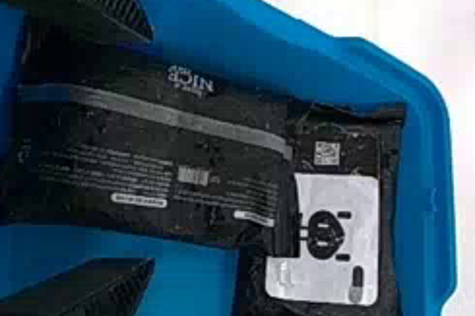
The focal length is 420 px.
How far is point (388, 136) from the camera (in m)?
0.24
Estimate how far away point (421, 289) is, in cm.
21.3
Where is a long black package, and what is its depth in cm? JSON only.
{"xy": [150, 154], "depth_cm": 18.8}
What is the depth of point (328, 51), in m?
0.21
